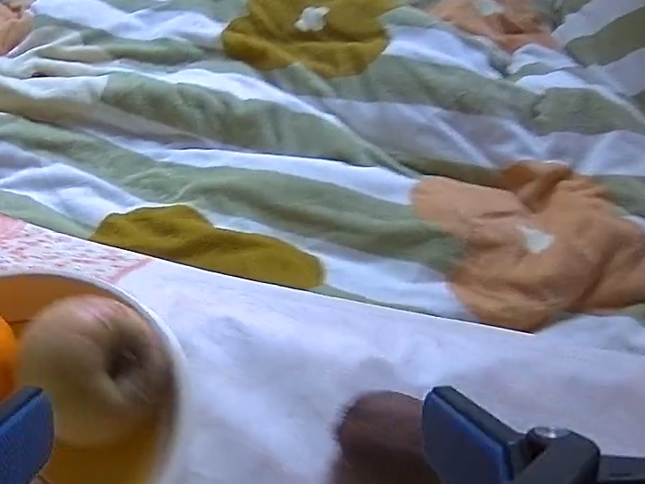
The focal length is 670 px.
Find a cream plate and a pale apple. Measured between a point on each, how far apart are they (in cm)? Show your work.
Cream plate: at (175, 404), depth ≈ 31.6 cm
Pale apple: at (99, 369), depth ≈ 29.4 cm
Difference in the image plane ≈ 3.9 cm
Depth difference = 31.6 − 29.4 = 2.2 cm
Straight-line distance = √(difference in the image plane² + depth difference²) = √(3.9² + 2.2²) = 4.5 cm
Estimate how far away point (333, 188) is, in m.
0.722
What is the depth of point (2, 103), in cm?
89.8
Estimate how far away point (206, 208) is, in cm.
74.2
